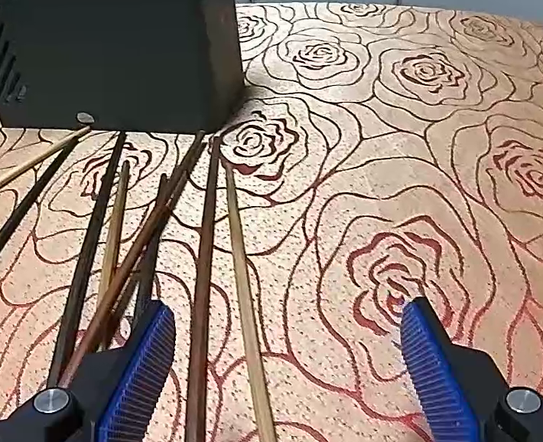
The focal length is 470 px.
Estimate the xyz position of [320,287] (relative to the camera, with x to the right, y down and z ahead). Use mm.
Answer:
(21, 30, 208)

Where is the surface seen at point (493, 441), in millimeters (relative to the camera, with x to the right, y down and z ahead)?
(38, 39, 68)

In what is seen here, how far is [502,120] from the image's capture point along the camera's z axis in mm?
302

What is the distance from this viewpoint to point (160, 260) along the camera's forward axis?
8.95 inches

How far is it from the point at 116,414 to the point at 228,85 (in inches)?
10.83

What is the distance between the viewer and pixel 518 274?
20.1 cm

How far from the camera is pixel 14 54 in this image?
0.302 metres

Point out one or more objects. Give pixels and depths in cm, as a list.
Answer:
- dark chopstick (199, 344): 18.5 cm
- light chopstick (258, 369): 17.4 cm

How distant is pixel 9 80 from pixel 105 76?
9.9 cm

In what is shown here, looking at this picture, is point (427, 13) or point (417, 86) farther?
point (427, 13)

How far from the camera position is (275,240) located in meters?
0.232

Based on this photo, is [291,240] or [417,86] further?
[417,86]

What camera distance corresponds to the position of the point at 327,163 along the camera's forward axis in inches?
10.88

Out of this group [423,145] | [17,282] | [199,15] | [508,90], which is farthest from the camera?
[508,90]

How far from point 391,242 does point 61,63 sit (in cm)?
25.1

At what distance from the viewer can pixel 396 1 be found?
100.4cm

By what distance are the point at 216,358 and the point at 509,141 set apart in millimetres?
232

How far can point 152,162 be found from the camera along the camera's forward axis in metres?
0.291
